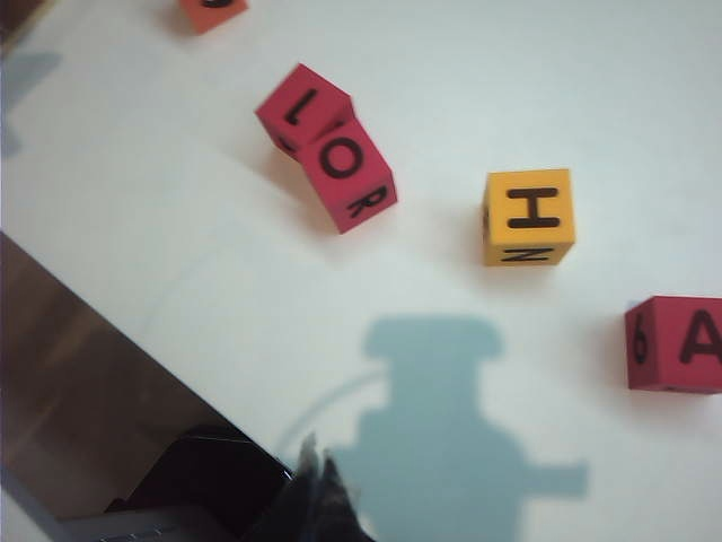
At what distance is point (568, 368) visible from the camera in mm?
338

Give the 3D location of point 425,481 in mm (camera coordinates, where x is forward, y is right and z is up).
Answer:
(331, 38, -136)

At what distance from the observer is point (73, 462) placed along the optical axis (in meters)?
1.149

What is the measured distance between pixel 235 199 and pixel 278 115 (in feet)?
0.262

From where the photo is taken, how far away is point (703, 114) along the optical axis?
37.2cm

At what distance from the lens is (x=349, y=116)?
0.370 meters

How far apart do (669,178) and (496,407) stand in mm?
201

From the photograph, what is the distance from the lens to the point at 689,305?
0.955 ft

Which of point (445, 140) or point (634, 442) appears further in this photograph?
point (445, 140)

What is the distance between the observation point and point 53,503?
1.135 meters

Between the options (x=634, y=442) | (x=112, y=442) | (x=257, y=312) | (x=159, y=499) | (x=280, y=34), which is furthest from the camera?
(x=112, y=442)

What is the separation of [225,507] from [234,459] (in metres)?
0.086

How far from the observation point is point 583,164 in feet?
1.228

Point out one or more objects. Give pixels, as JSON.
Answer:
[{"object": "orange block", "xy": [212, 12]}]

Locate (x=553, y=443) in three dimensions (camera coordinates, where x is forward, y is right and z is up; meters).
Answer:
(0.327, 0.118, -0.110)

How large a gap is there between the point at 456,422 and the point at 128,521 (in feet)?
1.897

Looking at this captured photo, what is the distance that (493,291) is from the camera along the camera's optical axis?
0.358 metres

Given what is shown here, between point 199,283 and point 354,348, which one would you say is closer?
point 354,348
